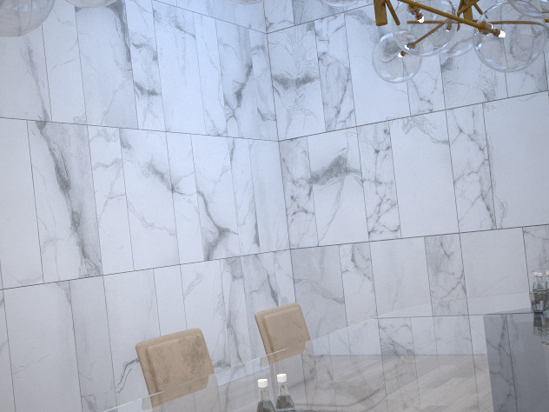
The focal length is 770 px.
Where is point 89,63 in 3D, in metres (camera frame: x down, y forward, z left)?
(-1.20, 6.48, 1.55)

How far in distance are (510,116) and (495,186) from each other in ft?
2.26

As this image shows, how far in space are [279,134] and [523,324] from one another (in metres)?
5.31

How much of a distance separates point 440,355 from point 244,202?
16.6ft

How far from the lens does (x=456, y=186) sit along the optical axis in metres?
7.80

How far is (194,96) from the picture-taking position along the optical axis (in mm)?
7644

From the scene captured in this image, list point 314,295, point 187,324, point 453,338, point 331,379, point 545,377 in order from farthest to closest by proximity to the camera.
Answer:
point 314,295
point 187,324
point 453,338
point 331,379
point 545,377

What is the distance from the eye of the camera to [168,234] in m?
7.07

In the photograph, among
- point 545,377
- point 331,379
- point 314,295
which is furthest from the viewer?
point 314,295

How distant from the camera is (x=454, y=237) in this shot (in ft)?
25.6

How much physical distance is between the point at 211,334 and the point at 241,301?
0.61 m

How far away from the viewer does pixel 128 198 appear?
6.69 meters

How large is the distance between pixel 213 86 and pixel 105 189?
6.56ft

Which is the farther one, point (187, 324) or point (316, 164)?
point (316, 164)

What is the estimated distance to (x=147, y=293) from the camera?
6739 millimetres

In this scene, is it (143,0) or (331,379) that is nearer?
(331,379)

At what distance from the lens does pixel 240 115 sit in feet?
27.2

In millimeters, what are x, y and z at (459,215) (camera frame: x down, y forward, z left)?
(102, 7789, -1856)

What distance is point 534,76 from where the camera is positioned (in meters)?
7.37

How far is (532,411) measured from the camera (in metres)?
2.23

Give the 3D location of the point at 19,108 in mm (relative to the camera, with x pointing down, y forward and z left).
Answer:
(-736, 5790, 1922)

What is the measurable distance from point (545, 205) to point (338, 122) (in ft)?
7.77

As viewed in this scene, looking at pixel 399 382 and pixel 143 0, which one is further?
pixel 143 0
